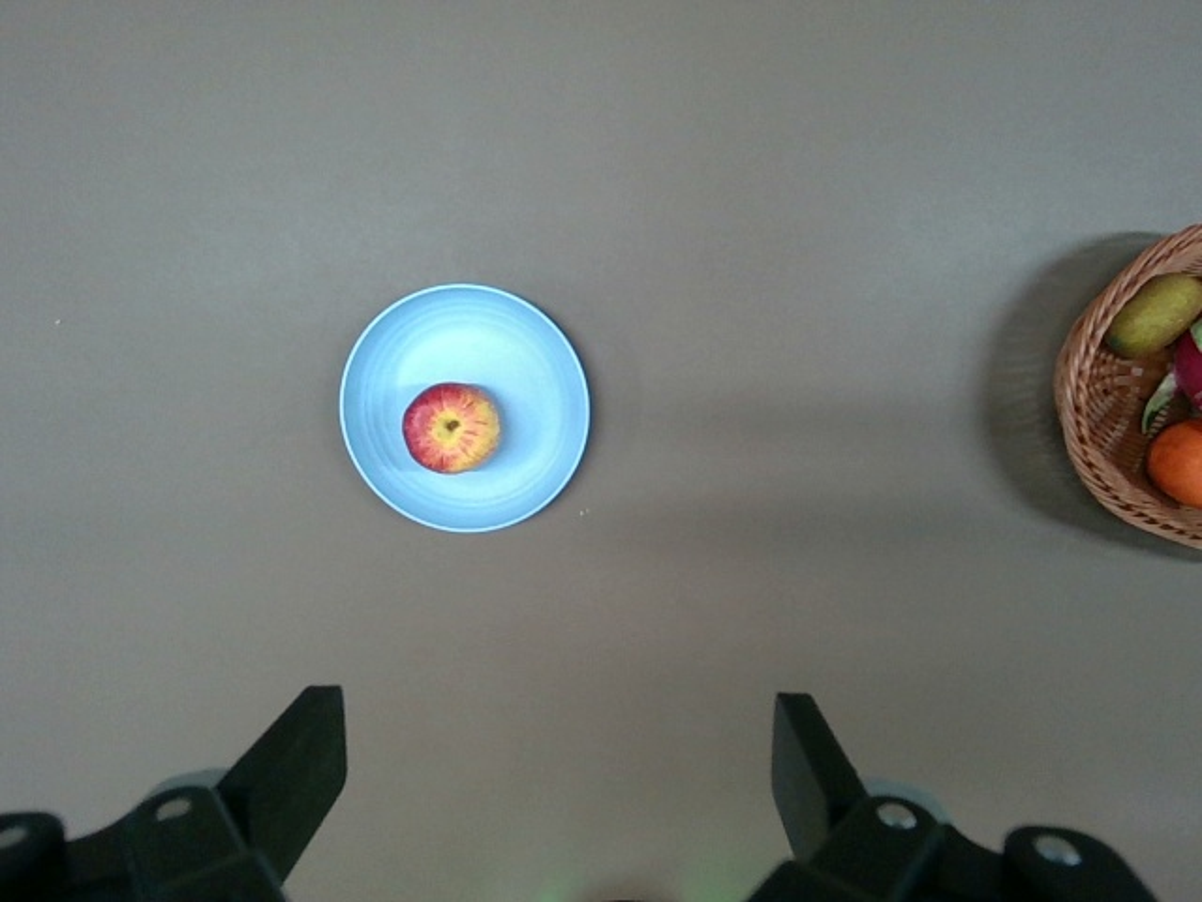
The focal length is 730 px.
(1) Suppose someone rolled the orange fruit located at [1174, 455] directly at the apple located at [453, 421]. Would it head toward the left or right of the photo?
Solution: left
(2) Which arrow key, right or left, moves a cursor on this image from the orange fruit located at [1174, 455] toward the apple?
Solution: left
(3) If the picture stays fixed, which way must the frame move to put the basket located at [1103, 389] in the centre, right or left?
Solution: right
